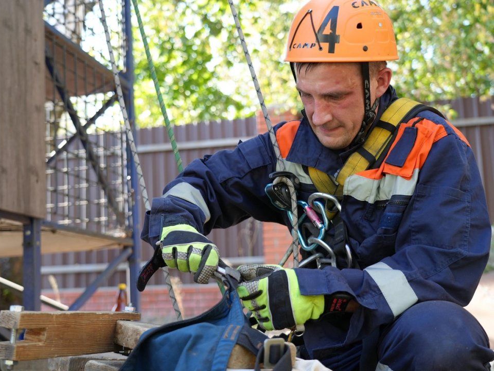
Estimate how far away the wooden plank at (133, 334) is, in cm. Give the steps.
Edge pixels: (115, 326), (155, 326)
Actual span ~ 13.5 cm
Span in the image = 155 - 115 = 40 px
Focal length ~ 650 px
Distance from the camera = focal length * actual span / span in the image = 650 * 13.5 / 40 = 219.4 cm
